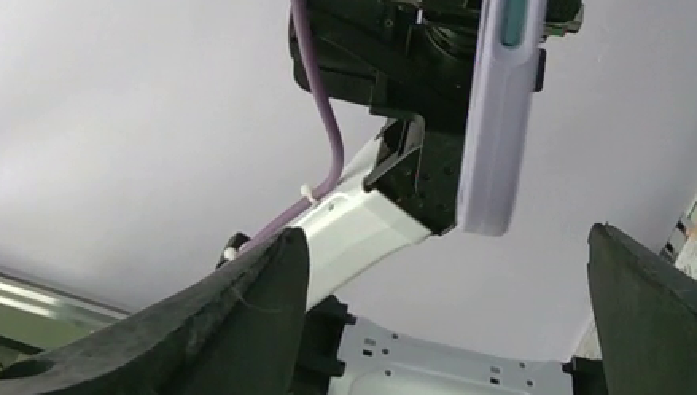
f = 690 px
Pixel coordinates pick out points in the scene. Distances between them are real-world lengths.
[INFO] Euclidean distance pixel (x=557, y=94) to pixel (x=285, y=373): 28.0 inches
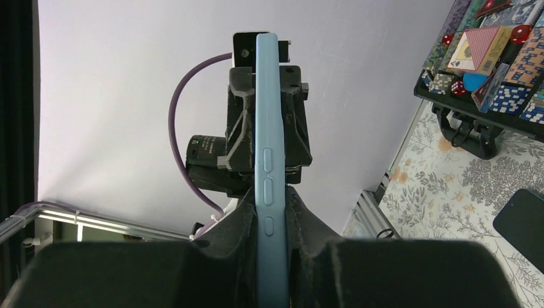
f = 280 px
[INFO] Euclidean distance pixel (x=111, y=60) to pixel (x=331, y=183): 26.3 inches
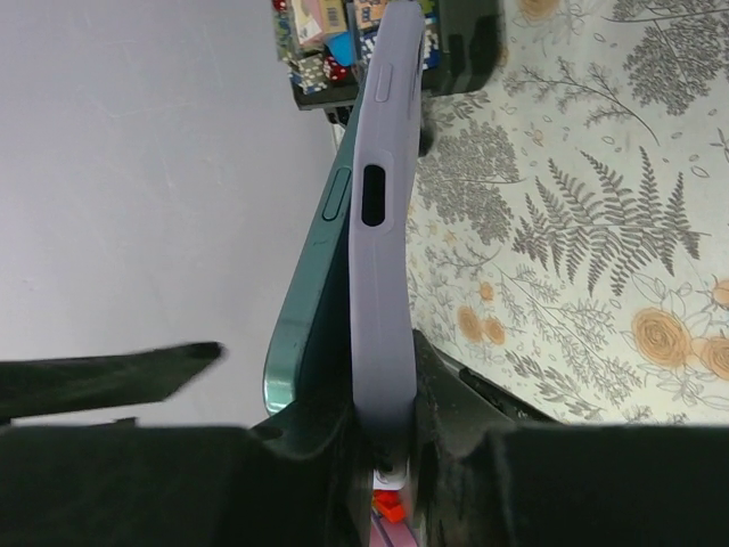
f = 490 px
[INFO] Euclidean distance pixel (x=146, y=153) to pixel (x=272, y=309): 11.4 inches
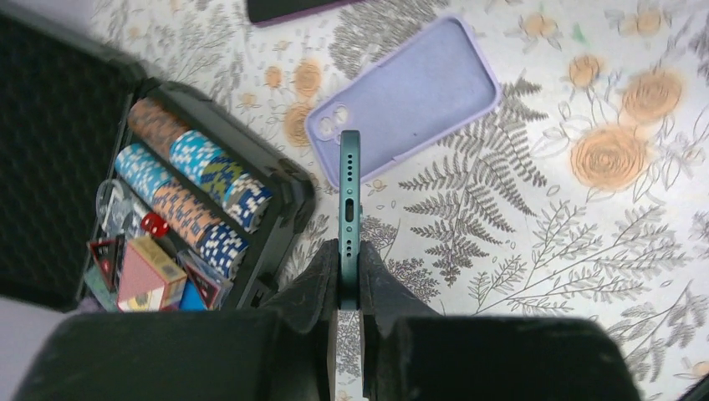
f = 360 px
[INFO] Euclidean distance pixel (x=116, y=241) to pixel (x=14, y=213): 6.0 inches
